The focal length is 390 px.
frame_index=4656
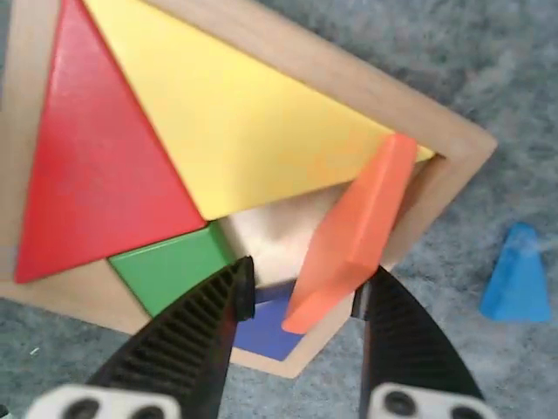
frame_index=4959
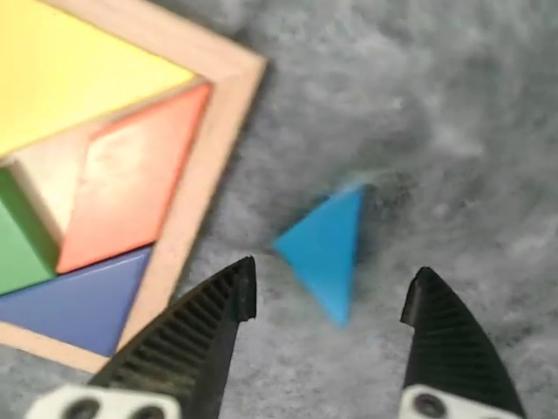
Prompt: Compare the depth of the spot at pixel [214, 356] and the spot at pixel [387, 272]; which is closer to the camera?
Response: spot at pixel [214, 356]

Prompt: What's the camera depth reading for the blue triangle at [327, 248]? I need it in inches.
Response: 4.6

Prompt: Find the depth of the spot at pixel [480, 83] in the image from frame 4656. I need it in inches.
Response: 4.3

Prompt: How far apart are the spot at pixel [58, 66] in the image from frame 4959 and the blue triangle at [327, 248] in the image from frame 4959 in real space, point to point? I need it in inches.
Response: 3.4

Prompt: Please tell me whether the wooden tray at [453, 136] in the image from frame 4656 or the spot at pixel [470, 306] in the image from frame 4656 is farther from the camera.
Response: spot at pixel [470, 306] in the image from frame 4656

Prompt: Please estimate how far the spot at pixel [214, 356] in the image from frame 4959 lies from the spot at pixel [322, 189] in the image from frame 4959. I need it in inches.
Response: 2.3

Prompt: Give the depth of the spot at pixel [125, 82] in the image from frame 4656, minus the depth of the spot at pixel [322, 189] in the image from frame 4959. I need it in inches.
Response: -0.9

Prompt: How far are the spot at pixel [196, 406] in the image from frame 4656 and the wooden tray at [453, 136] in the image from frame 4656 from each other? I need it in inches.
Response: 3.6

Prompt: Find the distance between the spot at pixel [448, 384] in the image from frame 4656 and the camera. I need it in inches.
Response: 3.2

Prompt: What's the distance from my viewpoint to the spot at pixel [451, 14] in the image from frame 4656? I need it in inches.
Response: 3.9

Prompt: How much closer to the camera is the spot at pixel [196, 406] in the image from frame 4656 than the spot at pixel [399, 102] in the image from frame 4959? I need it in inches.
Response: 1.3

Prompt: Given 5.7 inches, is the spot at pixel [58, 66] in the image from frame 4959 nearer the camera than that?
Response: yes

